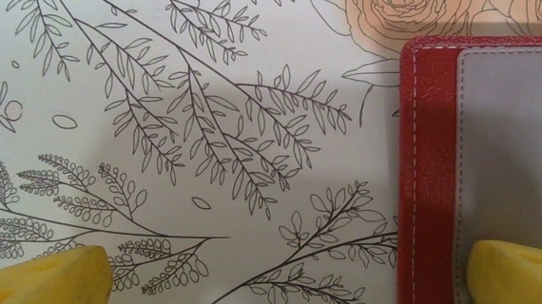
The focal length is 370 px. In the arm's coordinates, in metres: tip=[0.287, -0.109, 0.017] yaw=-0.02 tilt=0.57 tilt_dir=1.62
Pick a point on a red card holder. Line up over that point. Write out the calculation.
Red card holder: at (428, 63)
Spot straight below the gripper: (292, 254)
Error right in the picture: about 0.035 m
Error up in the picture: about 0.049 m
Picture right, in the arm's axes = (cos(yaw), sin(yaw)) = (cos(-0.02), sin(-0.02)) = (1.000, -0.020)
Picture up, in the arm's axes = (-sin(yaw), cos(yaw)) = (0.020, 1.000)
Move = error right * picture right + error up * picture up = 0.035 * (1.000, -0.020) + 0.049 * (0.020, 1.000) = (0.036, 0.048) m
New position = tip + move = (0.287, -0.109) + (0.036, 0.048) = (0.323, -0.061) m
Length of the move = sqrt(0.036^2 + 0.048^2) = 0.060 m
Lined up to begin with (within 0.02 m)? 0.060 >= 0.02, so no
